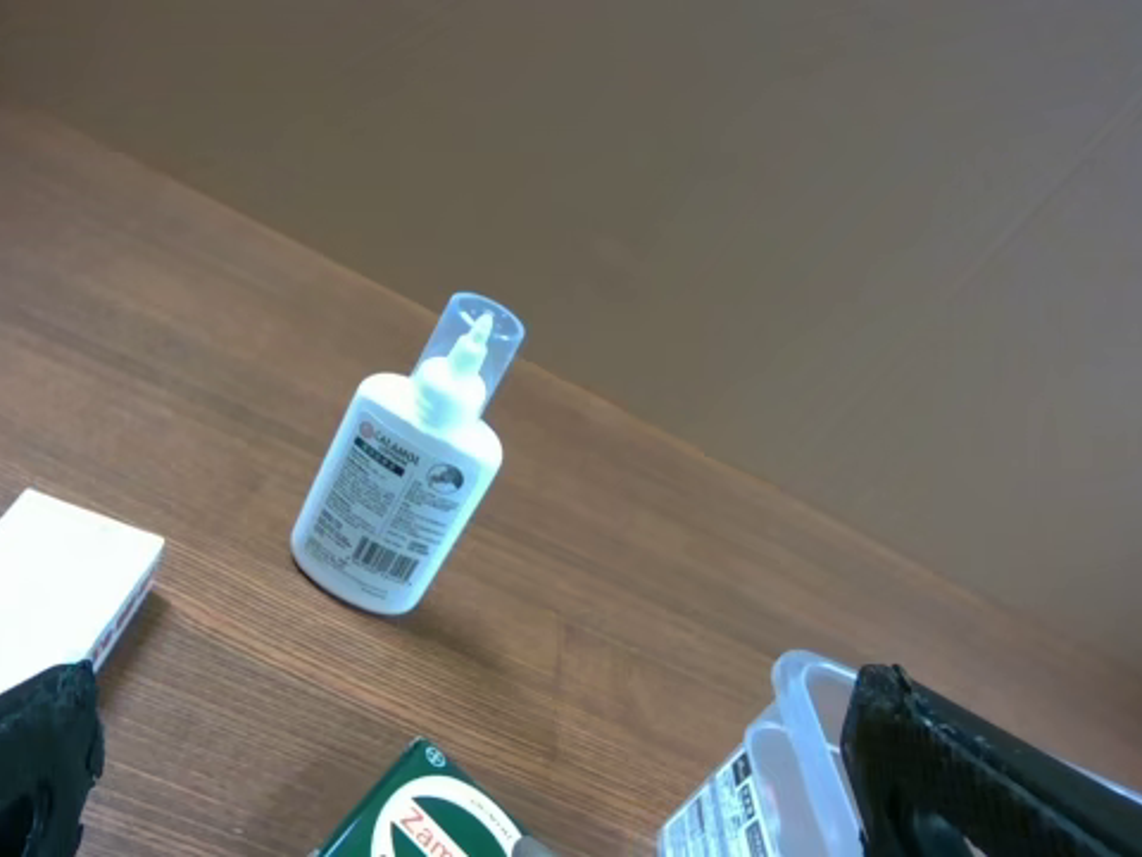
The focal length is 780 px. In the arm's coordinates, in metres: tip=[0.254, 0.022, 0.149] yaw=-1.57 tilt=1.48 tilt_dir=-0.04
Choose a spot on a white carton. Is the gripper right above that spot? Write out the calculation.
White carton: pixel (29, 610)
Where the gripper would land: below the image
Offset right in the image ≈ -0.082 m
Offset up in the image ≈ 0.106 m
Image right, in the arm's axes = (cos(yaw), sin(yaw)) = (cos(-1.57), sin(-1.57)) = (0.001, -1.000)
Image up, in the arm's axes = (-sin(yaw), cos(yaw)) = (1.000, 0.001)
Move = offset right · image right + offset up · image up = -0.082 · (0.001, -1.000) + 0.106 · (1.000, 0.001) = (0.106, 0.082) m
New position = tip + move = (0.254, 0.022) + (0.106, 0.082) = (0.360, 0.104) m
Distance to move = √(0.106² + 0.082²) = 0.134 m
Lined up (within 0.02 m)? 0.134 ≥ 0.02, so no
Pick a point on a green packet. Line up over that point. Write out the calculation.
Green packet: pixel (424, 817)
Where the gripper would land: below the image
Offset right in the image ≈ 0.051 m
Offset up in the image ≈ 0.076 m
Image right, in the arm's axes = (cos(yaw), sin(yaw)) = (cos(-1.57), sin(-1.57)) = (0.001, -1.000)
Image up, in the arm's axes = (-sin(yaw), cos(yaw)) = (1.000, 0.001)
Move = offset right · image right + offset up · image up = 0.051 · (0.001, -1.000) + 0.076 · (1.000, 0.001) = (0.076, -0.051) m
New position = tip + move = (0.254, 0.022) + (0.076, -0.051) = (0.330, -0.029) m
Distance to move = √(0.076² + (-0.051)²) = 0.092 m
Lined up before moving (within 0.02 m)? 0.092 ≥ 0.02, so no
